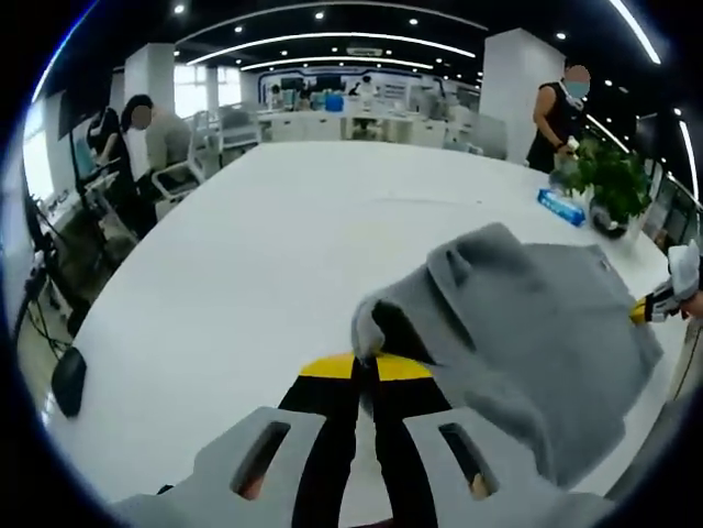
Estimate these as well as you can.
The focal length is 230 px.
**Farther one, the spot at pixel <300, 200> or the spot at pixel <269, 231>?**
The spot at pixel <300, 200> is more distant.

**Depth check: which is nearer the camera, the spot at pixel <204, 367> or the spot at pixel <170, 275>?**
The spot at pixel <204, 367>.

**Range to the spot at pixel <304, 408>?**
Looks like 6.6 centimetres.

**Determine whether the spot at pixel <191, 303> is positioned at a distance of less than 13 centimetres from the camera.**
No.

**Find the depth of the spot at pixel <527, 392>.**
Close to 14.3 centimetres.

**How much distance lies between the spot at pixel <204, 367> and the spot at pixel <269, 231>, point to point?**
Around 22.2 centimetres.

**How far from the spot at pixel <300, 200> is the spot at pixel <191, 303>?**
Close to 27.1 centimetres.

